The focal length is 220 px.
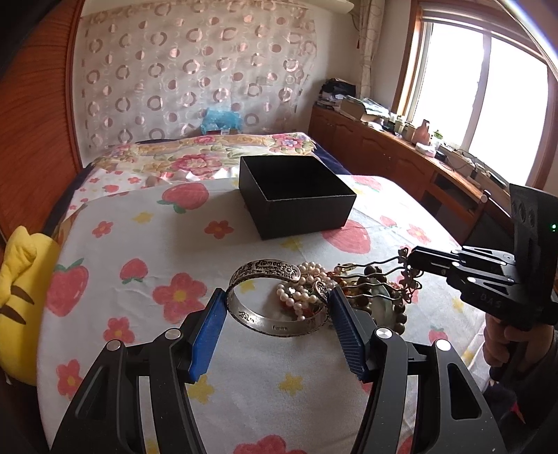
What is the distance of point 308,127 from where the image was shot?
7.054 feet

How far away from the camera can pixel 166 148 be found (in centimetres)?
108.2

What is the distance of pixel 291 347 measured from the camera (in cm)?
16.6

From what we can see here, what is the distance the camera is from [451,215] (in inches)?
49.09

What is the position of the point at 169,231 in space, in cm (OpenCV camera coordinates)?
(-13.7, -0.8, 24.5)

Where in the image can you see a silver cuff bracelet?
(276, 300)

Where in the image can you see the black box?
(296, 196)

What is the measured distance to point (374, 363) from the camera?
61 millimetres

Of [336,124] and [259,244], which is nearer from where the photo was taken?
[259,244]

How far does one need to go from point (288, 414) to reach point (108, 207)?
35.6 cm

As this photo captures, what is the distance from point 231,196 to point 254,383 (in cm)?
25.8

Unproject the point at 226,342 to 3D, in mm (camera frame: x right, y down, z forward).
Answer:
(-43, 88, 161)

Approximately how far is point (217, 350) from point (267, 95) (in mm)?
2161

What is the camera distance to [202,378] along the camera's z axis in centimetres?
13.3

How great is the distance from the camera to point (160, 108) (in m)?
1.45

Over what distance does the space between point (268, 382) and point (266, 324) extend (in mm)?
61

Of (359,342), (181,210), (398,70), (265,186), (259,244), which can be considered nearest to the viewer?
(359,342)

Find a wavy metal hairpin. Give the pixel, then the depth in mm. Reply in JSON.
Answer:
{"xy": [380, 276], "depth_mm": 210}

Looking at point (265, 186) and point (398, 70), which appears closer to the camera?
point (265, 186)

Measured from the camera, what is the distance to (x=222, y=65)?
1408mm
